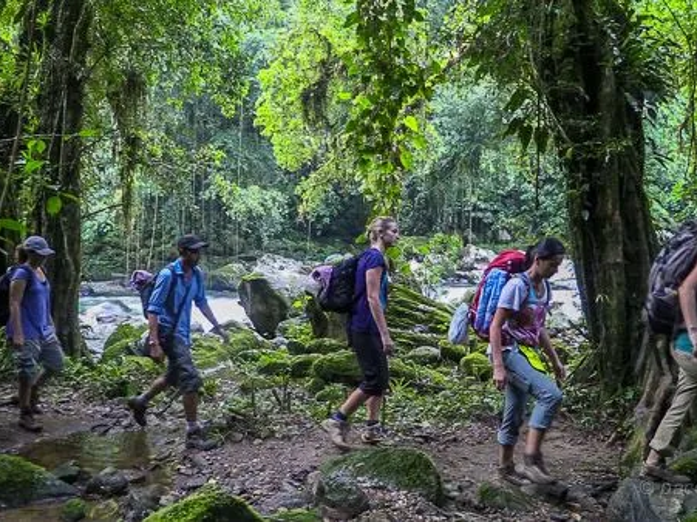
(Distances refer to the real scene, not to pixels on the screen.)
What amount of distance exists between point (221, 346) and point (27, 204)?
392 cm

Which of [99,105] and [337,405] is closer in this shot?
[337,405]

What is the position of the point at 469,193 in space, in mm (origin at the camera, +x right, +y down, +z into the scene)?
(3612, -2018, 22109)

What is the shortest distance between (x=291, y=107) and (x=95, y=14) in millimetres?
5558

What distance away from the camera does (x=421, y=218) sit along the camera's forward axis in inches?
1263

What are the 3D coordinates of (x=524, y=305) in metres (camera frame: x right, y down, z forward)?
(1.18, 0.30, 4.96)

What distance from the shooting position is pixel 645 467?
4.75m

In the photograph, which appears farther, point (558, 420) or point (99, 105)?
point (99, 105)

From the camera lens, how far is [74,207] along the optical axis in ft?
32.5

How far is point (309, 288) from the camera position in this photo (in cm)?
1627

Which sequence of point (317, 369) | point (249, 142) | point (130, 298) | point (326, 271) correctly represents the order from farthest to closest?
point (249, 142) → point (130, 298) → point (317, 369) → point (326, 271)

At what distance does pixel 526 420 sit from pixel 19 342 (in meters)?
4.77

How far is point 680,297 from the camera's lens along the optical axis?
13.9 feet

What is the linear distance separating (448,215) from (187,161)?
69.7 ft

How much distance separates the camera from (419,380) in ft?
29.4

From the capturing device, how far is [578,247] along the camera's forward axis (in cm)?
713

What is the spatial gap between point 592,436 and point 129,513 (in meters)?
4.20

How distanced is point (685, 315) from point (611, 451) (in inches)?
96.5

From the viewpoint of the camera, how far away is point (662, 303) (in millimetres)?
4437

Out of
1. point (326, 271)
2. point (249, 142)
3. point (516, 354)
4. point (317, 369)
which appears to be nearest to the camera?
point (516, 354)

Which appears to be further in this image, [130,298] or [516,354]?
[130,298]

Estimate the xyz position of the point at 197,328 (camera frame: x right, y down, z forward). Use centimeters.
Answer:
(-354, 157, 1709)

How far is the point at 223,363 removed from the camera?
11.3 m
